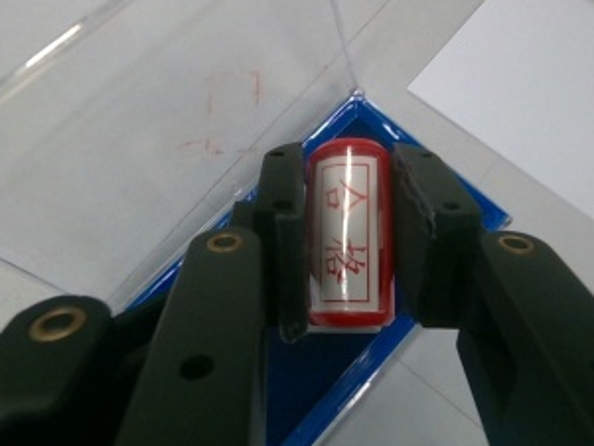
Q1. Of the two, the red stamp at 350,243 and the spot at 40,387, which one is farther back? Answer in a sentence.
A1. Between the red stamp at 350,243 and the spot at 40,387, the one lying at greater depth is the red stamp at 350,243.

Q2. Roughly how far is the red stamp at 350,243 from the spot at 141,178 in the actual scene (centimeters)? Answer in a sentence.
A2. The distance separating the red stamp at 350,243 and the spot at 141,178 is roughly 12.9 cm.

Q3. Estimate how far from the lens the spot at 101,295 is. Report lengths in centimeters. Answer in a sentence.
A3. Looking through the camera, the spot at 101,295 is about 18.3 cm away.

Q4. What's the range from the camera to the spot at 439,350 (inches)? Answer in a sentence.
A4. In this image, the depth of the spot at 439,350 is roughly 6.7 in.

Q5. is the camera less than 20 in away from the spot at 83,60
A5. yes

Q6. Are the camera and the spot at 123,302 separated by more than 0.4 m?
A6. no

